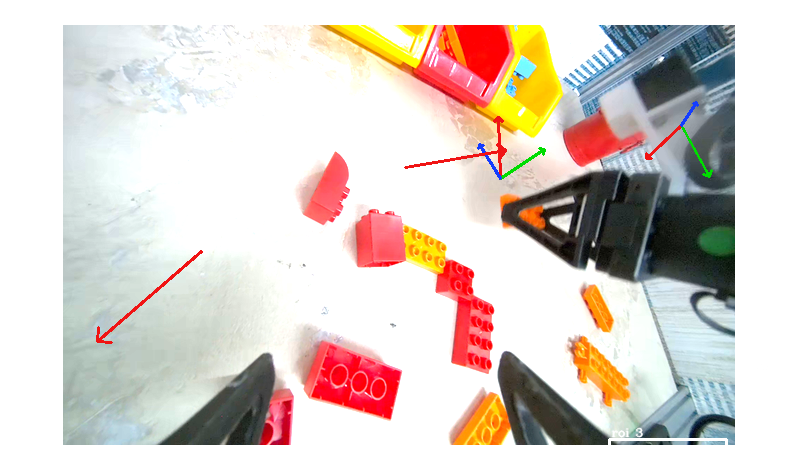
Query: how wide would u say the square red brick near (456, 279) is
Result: ~0.036 m
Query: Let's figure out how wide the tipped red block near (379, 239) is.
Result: ~0.041 m
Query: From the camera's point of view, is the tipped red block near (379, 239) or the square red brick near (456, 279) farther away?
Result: The square red brick
